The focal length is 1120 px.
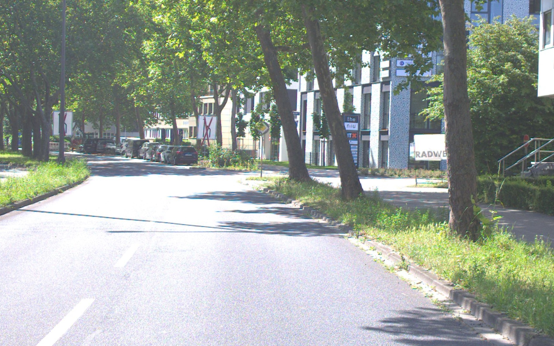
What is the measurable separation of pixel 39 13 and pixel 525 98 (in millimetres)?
31106

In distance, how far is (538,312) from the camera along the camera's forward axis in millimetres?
9534

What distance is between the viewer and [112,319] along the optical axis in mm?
10194

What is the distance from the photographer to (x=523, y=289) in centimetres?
1111

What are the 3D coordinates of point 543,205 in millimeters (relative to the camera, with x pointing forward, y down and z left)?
(30107, 863, -7178)

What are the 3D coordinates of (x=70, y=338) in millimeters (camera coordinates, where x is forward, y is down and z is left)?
(9069, 1331, 1666)

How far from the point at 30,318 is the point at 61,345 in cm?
141

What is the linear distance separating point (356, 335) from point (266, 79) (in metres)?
33.7

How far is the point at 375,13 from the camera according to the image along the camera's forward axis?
25.7 metres

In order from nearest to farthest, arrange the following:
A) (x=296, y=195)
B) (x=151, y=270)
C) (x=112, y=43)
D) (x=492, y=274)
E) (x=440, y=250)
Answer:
(x=492, y=274) < (x=151, y=270) < (x=440, y=250) < (x=296, y=195) < (x=112, y=43)

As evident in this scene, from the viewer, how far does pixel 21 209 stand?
86.5 ft

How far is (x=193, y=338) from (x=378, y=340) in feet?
5.06

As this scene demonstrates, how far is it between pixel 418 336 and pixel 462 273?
11.4 ft

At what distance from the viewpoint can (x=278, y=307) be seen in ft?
36.5

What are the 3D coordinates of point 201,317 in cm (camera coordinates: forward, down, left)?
(1029, 131, 69)

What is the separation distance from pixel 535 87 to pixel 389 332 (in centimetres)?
4302

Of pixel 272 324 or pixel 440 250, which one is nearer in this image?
pixel 272 324

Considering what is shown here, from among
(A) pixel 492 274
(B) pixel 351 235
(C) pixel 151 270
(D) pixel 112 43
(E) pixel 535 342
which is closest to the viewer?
(E) pixel 535 342

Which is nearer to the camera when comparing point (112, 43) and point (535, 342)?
point (535, 342)

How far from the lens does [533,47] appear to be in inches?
2000

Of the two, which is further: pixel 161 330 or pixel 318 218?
pixel 318 218

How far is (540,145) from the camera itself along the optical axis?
5217 cm

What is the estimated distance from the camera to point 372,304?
11481 mm
